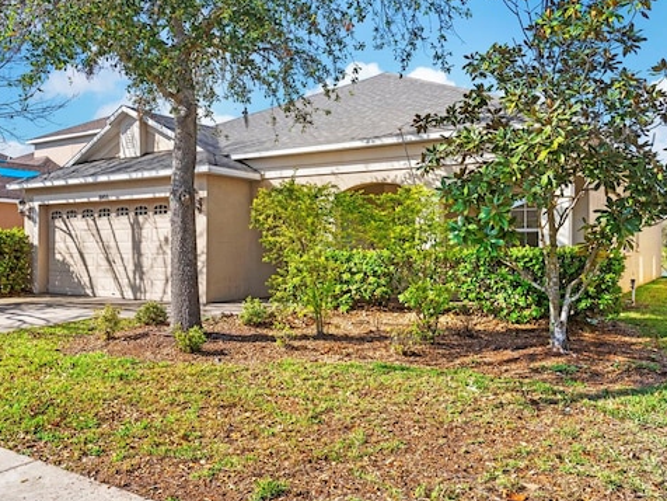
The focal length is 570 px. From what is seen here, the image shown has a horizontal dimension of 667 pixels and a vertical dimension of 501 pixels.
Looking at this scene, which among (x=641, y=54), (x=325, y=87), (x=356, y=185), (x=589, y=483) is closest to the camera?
(x=589, y=483)

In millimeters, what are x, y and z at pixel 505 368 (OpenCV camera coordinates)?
(1983, 1365, 6766)

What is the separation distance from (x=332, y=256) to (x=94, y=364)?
15.4ft

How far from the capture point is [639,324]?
999 centimetres

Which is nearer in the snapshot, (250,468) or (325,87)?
(250,468)

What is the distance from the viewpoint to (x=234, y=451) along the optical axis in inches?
168

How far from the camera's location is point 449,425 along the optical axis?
15.7 feet

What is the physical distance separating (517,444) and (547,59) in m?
5.02

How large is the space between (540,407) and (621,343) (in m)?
3.59

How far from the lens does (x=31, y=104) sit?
44.3 ft

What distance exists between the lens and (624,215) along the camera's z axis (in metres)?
6.80

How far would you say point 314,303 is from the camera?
8328 mm

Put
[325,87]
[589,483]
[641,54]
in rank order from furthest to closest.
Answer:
[325,87], [641,54], [589,483]

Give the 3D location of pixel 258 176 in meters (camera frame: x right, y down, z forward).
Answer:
(-1.83, -1.81, 13.86)

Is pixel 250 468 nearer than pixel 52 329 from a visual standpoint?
Yes

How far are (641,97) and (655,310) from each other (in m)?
6.76

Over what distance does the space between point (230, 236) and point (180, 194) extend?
206 inches

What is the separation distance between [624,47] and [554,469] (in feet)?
17.3

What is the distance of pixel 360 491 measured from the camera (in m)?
3.64

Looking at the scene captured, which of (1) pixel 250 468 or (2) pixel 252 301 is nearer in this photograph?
(1) pixel 250 468

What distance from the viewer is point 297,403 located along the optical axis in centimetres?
536

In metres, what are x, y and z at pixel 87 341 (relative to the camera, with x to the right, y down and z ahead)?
(-3.66, 1.35, 8.34)

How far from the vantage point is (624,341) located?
27.3 ft
